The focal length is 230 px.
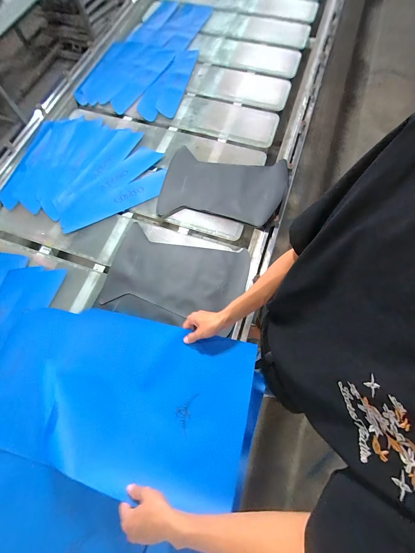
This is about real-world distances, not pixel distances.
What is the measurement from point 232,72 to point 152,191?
809 mm

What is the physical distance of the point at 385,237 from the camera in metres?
0.26

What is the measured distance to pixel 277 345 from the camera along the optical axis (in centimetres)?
49.9

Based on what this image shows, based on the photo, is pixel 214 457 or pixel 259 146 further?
pixel 259 146

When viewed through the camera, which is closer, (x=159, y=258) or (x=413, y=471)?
(x=413, y=471)

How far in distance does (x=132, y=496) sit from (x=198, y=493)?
0.14 metres

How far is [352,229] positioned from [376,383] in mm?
187

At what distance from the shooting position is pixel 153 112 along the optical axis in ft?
3.50

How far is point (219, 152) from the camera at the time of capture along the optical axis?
0.98m

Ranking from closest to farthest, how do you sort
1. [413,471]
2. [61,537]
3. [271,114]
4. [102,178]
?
[413,471], [61,537], [102,178], [271,114]

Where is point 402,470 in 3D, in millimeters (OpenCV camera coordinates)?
(173, 172, 205)

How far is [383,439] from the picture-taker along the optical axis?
23.6cm

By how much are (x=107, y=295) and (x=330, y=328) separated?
2.215ft

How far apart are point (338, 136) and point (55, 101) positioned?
2394 mm

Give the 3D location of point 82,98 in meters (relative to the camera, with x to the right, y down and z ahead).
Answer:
(-0.584, -0.833, 1.080)

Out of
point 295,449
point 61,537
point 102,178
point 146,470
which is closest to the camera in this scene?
point 146,470

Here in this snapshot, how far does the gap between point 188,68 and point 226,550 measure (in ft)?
5.58

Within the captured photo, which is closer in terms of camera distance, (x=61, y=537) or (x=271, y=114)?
(x=61, y=537)

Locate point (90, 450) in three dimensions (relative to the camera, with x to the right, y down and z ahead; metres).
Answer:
(-0.275, 0.406, 0.540)

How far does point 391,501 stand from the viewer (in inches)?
8.08

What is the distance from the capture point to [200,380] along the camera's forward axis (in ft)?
1.93

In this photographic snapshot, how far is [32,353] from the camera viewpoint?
0.67m

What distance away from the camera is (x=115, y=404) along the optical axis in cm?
59.3
